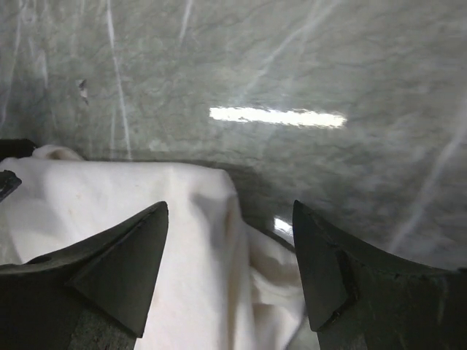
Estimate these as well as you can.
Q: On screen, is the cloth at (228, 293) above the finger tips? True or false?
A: false
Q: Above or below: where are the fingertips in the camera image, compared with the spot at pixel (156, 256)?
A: above
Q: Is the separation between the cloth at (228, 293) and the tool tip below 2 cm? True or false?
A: false
